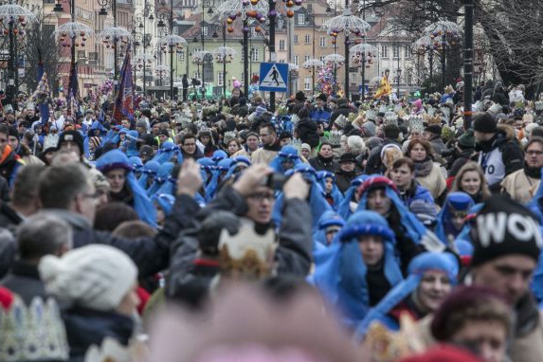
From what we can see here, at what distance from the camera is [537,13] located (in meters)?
26.1

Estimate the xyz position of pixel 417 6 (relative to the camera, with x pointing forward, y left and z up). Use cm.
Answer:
(4580, -459, 550)

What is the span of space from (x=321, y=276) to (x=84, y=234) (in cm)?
123

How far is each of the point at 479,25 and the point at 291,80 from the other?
2355cm

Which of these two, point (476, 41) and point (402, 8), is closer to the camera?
point (476, 41)

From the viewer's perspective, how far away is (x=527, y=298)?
481 cm

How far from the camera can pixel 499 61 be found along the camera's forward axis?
107 feet

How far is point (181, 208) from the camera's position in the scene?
263 inches

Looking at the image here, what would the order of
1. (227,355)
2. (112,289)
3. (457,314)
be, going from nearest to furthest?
(227,355) < (457,314) < (112,289)

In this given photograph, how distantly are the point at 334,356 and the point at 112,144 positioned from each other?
17.6 m

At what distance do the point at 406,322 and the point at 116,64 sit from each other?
50001 millimetres

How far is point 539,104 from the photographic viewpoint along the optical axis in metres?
24.6

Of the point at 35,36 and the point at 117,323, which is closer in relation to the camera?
the point at 117,323

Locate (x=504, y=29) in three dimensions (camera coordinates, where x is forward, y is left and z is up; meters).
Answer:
(27.80, -4.45, 2.88)

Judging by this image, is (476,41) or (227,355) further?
(476,41)

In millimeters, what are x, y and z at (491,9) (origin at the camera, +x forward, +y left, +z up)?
(36089, -5448, 4262)

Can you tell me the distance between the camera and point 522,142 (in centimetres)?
1600

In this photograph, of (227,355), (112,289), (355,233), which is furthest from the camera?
(355,233)

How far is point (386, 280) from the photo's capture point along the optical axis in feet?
23.4

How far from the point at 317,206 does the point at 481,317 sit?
270 inches

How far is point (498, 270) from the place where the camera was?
16.0 ft

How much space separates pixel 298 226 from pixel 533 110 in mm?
20258

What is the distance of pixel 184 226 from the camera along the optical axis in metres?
6.56
